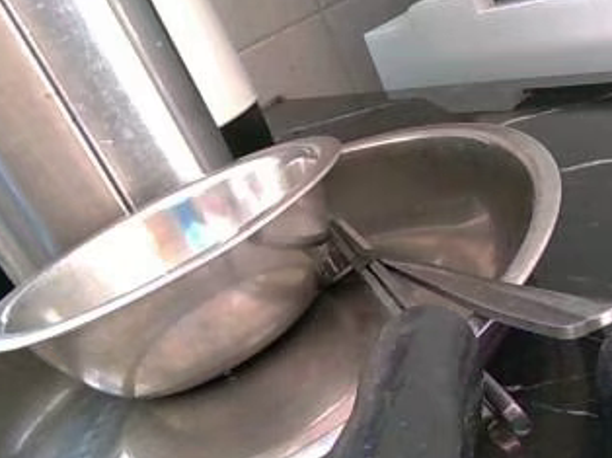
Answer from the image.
delta depth the point at 570,100 vs the point at 511,381?
Options: 7.0 in | 3.7 in | 1.0 in | 1.9 in
7.0 in
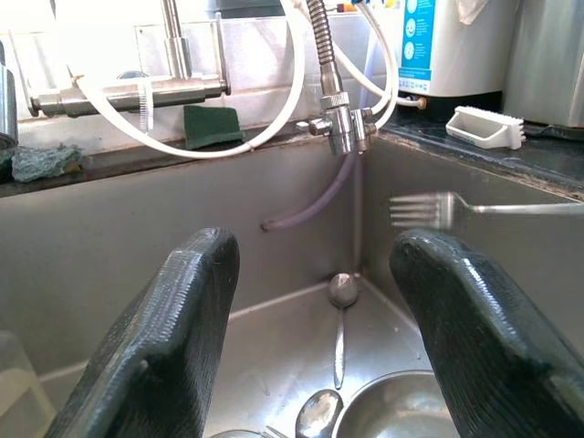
delta depth the point at 366,219 vs the point at 253,364?
Options: 3.9 in | 2.5 in
2.5 in
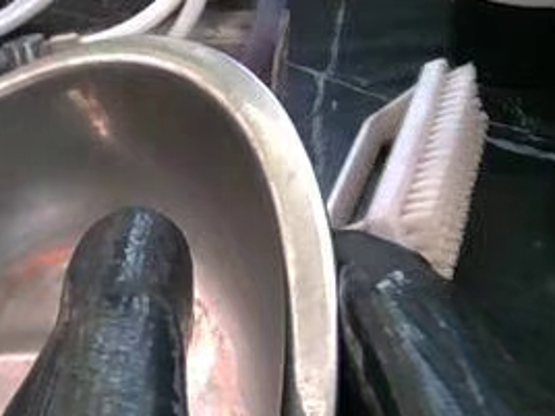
delta depth the point at 23,21 vs the point at 203,81?
Options: 7.8 in | 15.0 in
7.8 in
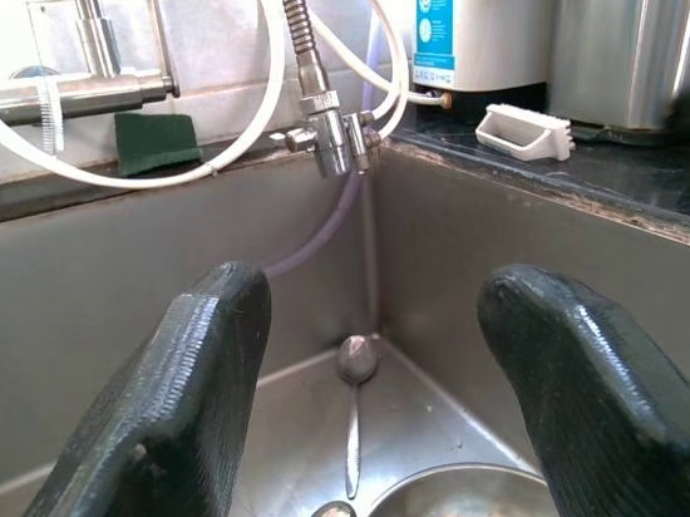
delta depth the point at 395,129 vs the point at 331,113?
Options: 16.9 in | 5.1 in | 9.3 in
5.1 in
